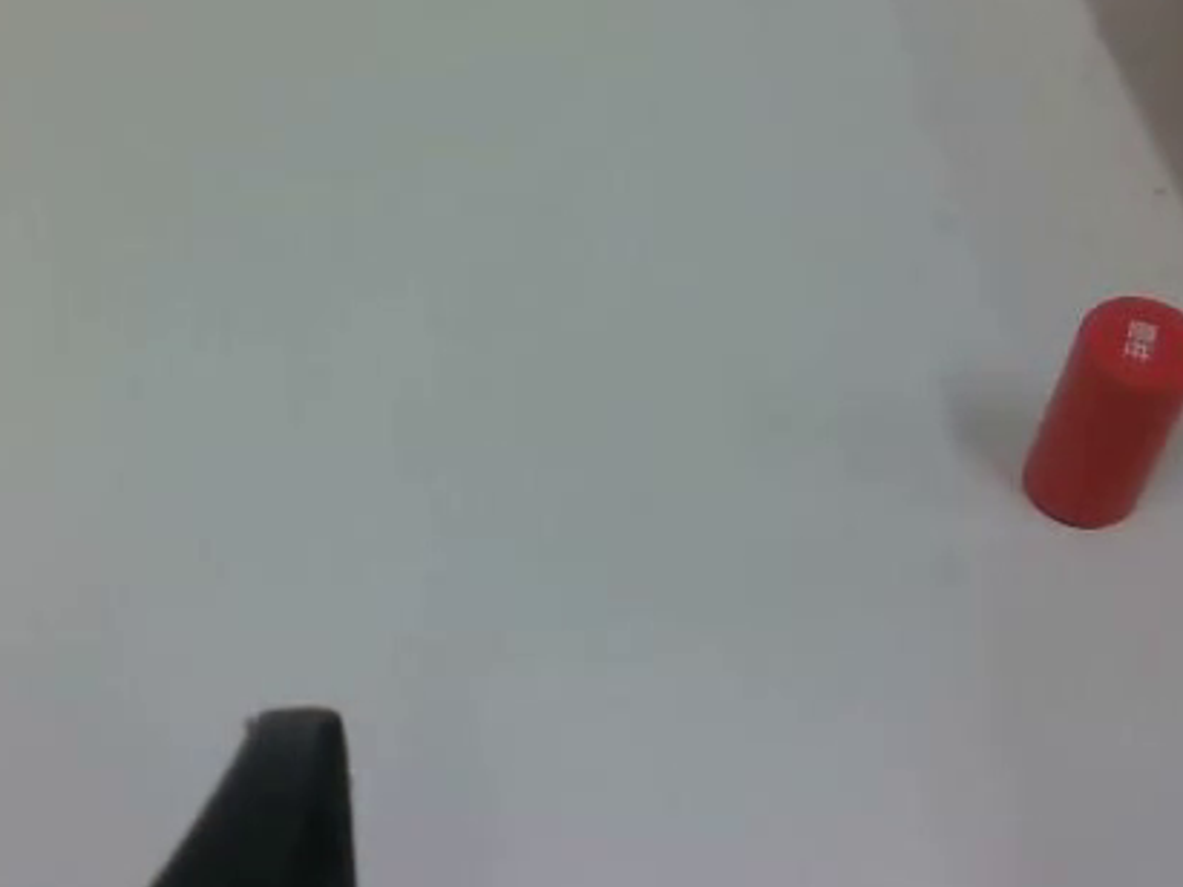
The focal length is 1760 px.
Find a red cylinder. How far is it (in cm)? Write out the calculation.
Position in the image: (1112, 410)
Edge pixels: (1056, 520), (1164, 304)
Apparent span = √((1164 - 1056)² + (520 - 304)²) = 241 px
Real span ≈ 6.4 cm
Distance from the camera = focal length · real span / apparent span = 1760 · 6.4 / 241 = 46.7 cm
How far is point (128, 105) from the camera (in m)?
0.587
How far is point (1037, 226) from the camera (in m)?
0.534
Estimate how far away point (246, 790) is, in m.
0.130
